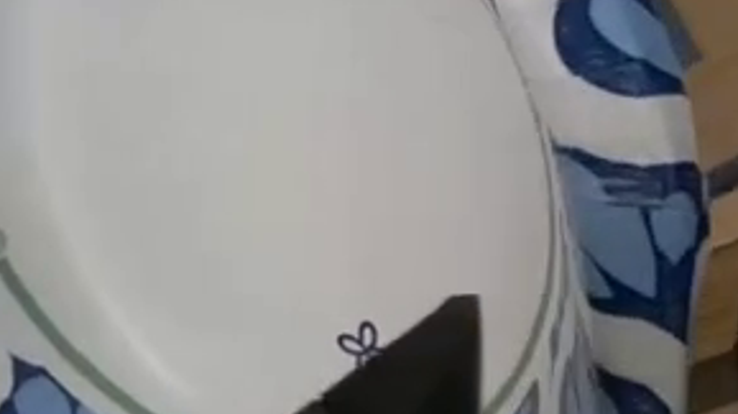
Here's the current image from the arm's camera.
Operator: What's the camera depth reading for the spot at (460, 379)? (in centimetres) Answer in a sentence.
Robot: The z-distance from the camera to the spot at (460, 379) is 8.6 centimetres.
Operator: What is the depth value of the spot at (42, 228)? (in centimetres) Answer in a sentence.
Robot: The distance from the camera to the spot at (42, 228) is 18.8 centimetres.
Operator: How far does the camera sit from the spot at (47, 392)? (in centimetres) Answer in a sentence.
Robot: The spot at (47, 392) has a depth from the camera of 18.5 centimetres.
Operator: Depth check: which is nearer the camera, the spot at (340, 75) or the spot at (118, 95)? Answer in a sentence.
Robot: The spot at (340, 75) and the spot at (118, 95) differ in depth, and the closer of them is the spot at (340, 75).
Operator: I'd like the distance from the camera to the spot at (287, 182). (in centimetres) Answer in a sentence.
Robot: Relative to the camera, the spot at (287, 182) sits at a depth of 16.9 centimetres.
